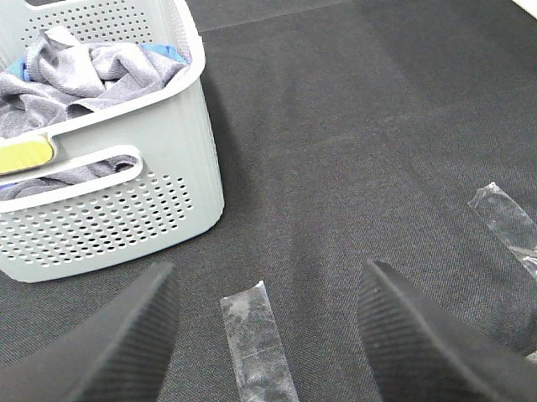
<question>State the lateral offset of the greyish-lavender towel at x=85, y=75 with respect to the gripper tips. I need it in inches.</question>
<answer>Left: 8 inches.</answer>
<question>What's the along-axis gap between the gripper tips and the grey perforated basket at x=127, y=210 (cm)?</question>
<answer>23 centimeters.</answer>
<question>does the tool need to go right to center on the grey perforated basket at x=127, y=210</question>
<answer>Nope.</answer>
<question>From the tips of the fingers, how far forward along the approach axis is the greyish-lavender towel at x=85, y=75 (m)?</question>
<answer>0.39 meters.</answer>
